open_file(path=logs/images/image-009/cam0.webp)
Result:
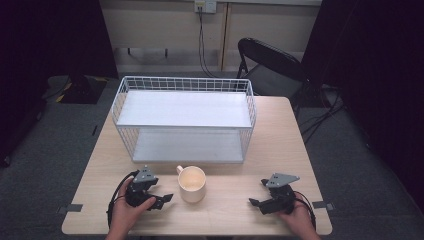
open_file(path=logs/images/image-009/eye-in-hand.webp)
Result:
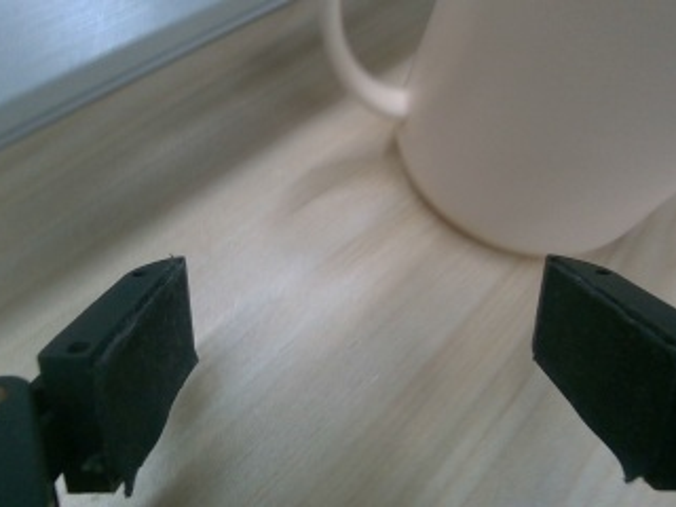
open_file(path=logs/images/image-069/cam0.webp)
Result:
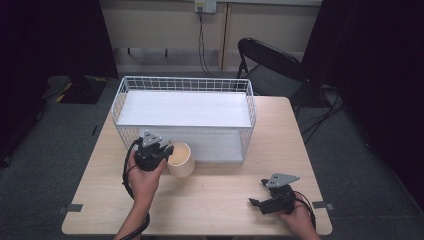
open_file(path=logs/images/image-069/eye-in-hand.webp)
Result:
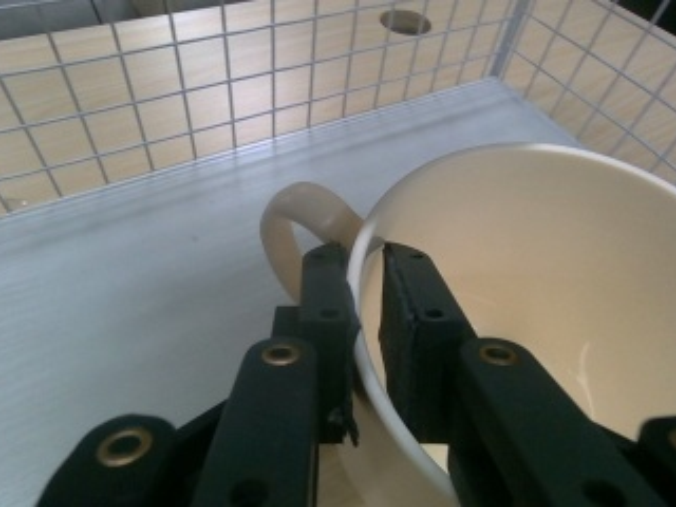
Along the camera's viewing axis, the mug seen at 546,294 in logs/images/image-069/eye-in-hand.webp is 184 mm out.
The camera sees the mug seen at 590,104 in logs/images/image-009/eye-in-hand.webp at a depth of 94 mm.
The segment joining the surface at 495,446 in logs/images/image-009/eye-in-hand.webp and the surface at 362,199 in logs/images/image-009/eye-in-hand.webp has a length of 78 mm.
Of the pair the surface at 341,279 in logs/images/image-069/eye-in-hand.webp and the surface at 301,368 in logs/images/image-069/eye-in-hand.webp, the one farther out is the surface at 341,279 in logs/images/image-069/eye-in-hand.webp.
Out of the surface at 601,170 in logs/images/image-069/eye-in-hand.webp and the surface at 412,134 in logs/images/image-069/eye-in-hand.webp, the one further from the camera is the surface at 412,134 in logs/images/image-069/eye-in-hand.webp.
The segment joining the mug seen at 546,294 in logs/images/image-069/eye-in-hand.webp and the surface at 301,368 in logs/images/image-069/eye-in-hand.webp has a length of 145 mm.
